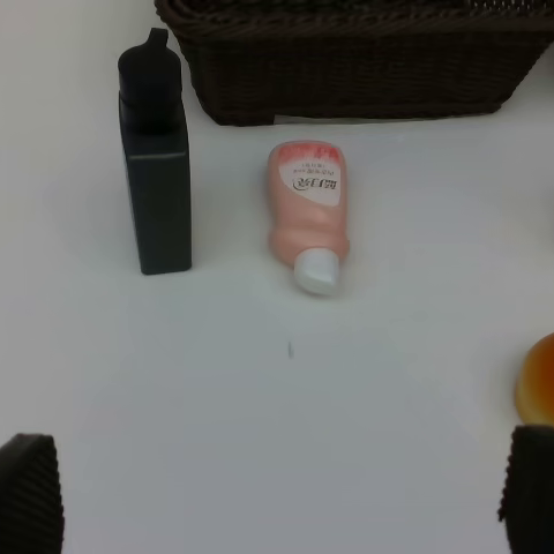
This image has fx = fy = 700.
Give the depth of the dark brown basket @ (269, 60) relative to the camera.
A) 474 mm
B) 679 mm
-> A)
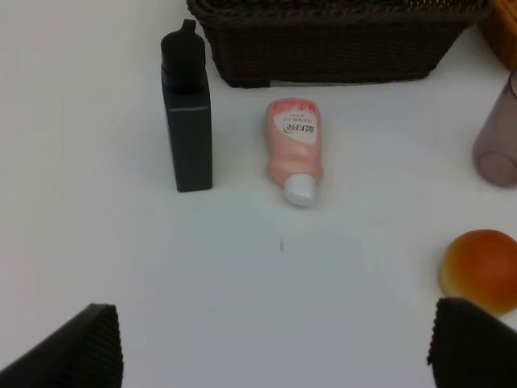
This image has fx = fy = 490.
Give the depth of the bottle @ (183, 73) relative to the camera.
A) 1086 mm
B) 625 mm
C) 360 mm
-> C)
